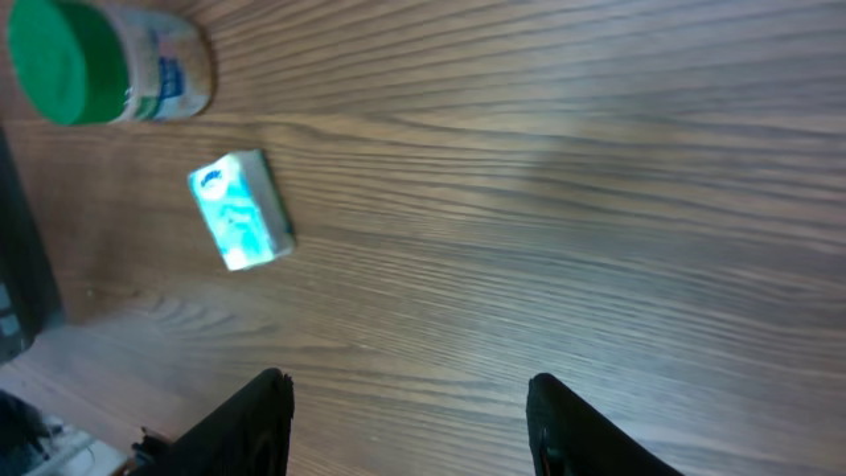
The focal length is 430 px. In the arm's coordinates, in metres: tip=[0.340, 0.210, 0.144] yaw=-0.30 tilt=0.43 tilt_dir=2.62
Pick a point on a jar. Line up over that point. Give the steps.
Jar: pixel (110, 61)
Going straight down, the gripper lands at: (539, 215)
Error right in the picture: about -0.221 m
Error up in the picture: about 0.077 m
Picture right, in the arm's axes = (cos(yaw), sin(yaw)) = (cos(-0.30), sin(-0.30)) = (0.955, -0.296)
Picture up, in the arm's axes = (-sin(yaw), cos(yaw)) = (0.296, 0.955)
Move = error right * picture right + error up * picture up = -0.221 * (0.955, -0.296) + 0.077 * (0.296, 0.955) = (-0.188, 0.139) m
Target = tip + move = (0.340, 0.210) + (-0.188, 0.139) = (0.152, 0.349) m
Length of the move = sqrt((-0.188)^2 + 0.139^2) = 0.234 m
Already lined up (within 0.02 m)? 0.234 >= 0.02, so no
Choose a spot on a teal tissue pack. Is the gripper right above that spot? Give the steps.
Teal tissue pack: pixel (233, 189)
Going straight down, the gripper lands at: (539, 215)
Error right in the picture: about -0.190 m
Error up in the picture: about 0.001 m
Picture right, in the arm's axes = (cos(yaw), sin(yaw)) = (cos(-0.30), sin(-0.30)) = (0.955, -0.296)
Picture up, in the arm's axes = (-sin(yaw), cos(yaw)) = (0.296, 0.955)
Move = error right * picture right + error up * picture up = -0.190 * (0.955, -0.296) + 0.001 * (0.296, 0.955) = (-0.181, 0.057) m
Target = tip + move = (0.340, 0.210) + (-0.181, 0.057) = (0.159, 0.267) m
Length of the move = sqrt((-0.181)^2 + 0.057^2) = 0.190 m
Lined up (within 0.02 m)? 0.190 >= 0.02, so no
